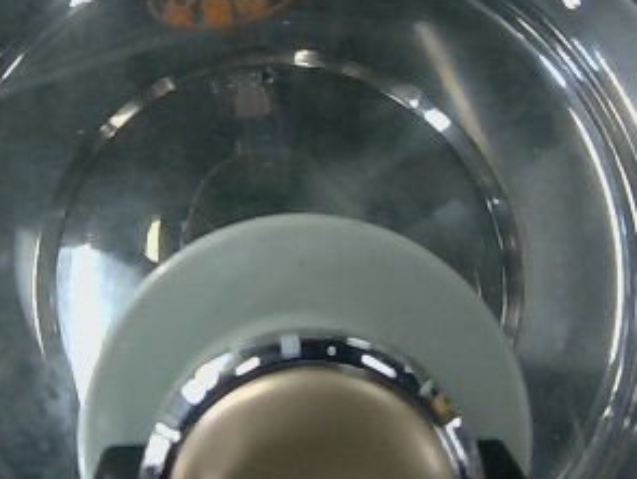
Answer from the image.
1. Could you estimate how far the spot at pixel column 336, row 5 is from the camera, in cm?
The depth is 25.1 cm.
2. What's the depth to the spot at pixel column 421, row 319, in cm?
About 15.7 cm.
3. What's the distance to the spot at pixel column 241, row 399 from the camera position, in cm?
13.3 cm from the camera.
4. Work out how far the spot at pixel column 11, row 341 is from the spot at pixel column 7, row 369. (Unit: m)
That's roughly 0.007 m.
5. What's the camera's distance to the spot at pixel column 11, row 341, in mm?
Approximately 264 mm.
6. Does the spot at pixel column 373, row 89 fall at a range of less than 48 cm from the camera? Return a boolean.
True
